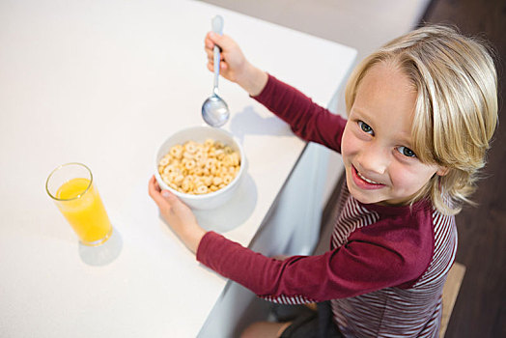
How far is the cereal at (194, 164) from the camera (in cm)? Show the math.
Endpoints: (157, 170), (240, 165)
Real size ≈ 15.1 cm
Size in pixels = √((240 - 157)² + (170 - 165)²) = 83 px
Focal length ≈ 430 px
Distance from the camera = focal length · real size / size in pixels = 430 · 15.1 / 83 = 78.2 cm
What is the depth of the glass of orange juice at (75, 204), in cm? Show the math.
Endpoints: (62, 164), (93, 245)
Real size ≈ 14.3 cm
Size in pixels = √((93 - 62)² + (245 - 164)²) = 87 px
Distance from the camera = focal length · real size / size in pixels = 430 · 14.3 / 87 = 70.7 cm
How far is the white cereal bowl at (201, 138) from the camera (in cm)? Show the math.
Endpoints: (154, 167), (246, 167)
Real size ≈ 16.4 cm
Size in pixels = 246 - 154 = 92 px
Distance from the camera = focal length · real size / size in pixels = 430 · 16.4 / 92 = 76.7 cm
